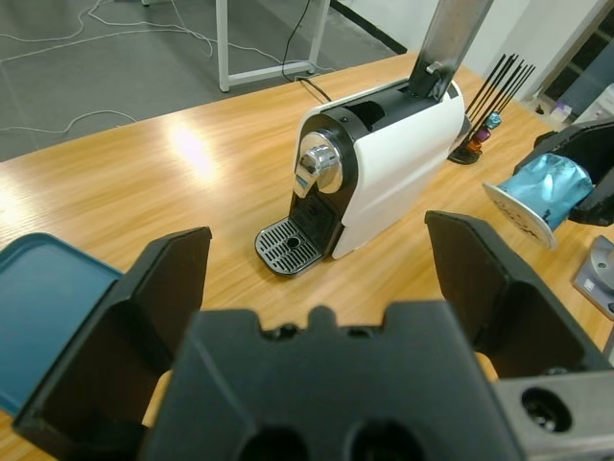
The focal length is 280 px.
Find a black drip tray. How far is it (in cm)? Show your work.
Pixel: (286, 250)
Edges: (267, 228), (303, 270)
Size in the image = √((303 - 267)² + (270 - 228)²) = 55 px
Physical size ≈ 8.3 cm
Depth = focal length × physical size / size in the image = 280 × 8.3 / 55 = 42.3 cm
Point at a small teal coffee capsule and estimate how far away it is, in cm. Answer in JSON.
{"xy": [538, 197], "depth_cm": 10.7}
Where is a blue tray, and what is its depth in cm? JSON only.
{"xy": [52, 283], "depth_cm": 34.2}
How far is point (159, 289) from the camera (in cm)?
8.5
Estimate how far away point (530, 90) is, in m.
2.173
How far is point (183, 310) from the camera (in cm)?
9.8
